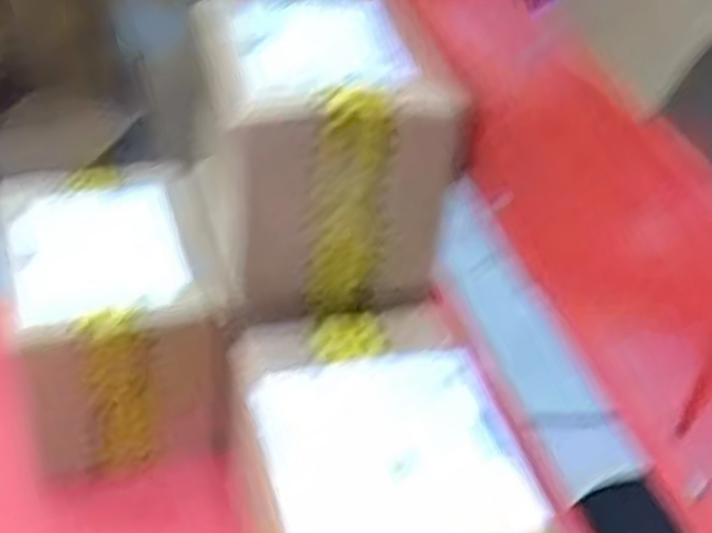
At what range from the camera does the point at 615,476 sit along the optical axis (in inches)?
28.23

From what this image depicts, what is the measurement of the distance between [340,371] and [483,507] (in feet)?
0.449

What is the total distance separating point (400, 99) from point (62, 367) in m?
0.299

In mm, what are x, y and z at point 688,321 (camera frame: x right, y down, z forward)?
(238, 39, 697)

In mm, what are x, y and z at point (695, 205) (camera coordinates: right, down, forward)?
(247, -44, 712)

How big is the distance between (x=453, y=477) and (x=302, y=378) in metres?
0.121

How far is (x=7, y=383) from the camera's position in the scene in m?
0.861

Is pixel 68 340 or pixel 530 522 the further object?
pixel 68 340

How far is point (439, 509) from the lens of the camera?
57.1 cm

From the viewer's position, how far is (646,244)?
2.280ft

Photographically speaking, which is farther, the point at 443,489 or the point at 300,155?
the point at 300,155

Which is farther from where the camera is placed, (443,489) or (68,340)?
(68,340)

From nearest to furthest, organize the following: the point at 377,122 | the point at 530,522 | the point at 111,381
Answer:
the point at 530,522 → the point at 377,122 → the point at 111,381

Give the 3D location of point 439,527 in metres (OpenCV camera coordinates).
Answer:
(0.048, 0.152, 0.560)

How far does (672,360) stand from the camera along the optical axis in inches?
27.22

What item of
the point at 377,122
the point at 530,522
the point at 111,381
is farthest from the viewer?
the point at 111,381

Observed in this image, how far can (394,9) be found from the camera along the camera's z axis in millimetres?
734

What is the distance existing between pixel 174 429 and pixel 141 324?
4.33 inches

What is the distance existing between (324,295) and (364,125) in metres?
0.133

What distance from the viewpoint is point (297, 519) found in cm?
55.8

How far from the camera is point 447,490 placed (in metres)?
0.584

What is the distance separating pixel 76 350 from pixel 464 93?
0.322m

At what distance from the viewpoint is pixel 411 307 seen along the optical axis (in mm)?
729
